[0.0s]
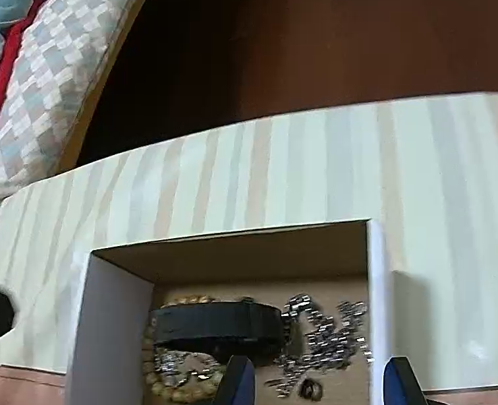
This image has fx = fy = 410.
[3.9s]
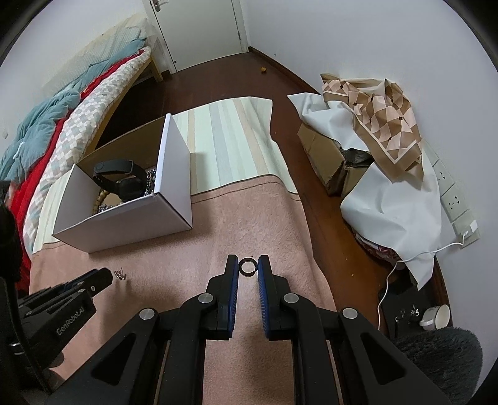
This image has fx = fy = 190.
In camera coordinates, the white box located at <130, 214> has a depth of 14.7 cm.
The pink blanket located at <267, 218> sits 18.7 cm from the camera.
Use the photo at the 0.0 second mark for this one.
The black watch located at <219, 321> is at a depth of 19.6 cm.
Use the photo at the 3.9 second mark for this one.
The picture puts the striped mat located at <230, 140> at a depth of 24.8 cm.
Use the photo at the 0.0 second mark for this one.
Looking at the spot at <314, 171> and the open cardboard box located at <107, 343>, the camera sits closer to the open cardboard box located at <107, 343>.
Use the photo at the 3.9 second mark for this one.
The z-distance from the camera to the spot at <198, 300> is 7.4 cm.
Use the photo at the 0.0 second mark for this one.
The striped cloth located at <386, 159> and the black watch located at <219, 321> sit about 15.5 cm from each other.
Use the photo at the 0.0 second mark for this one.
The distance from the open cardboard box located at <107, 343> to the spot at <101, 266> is 4.9 cm.
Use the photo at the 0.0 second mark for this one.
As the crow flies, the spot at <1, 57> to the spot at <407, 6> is 97.5 cm.
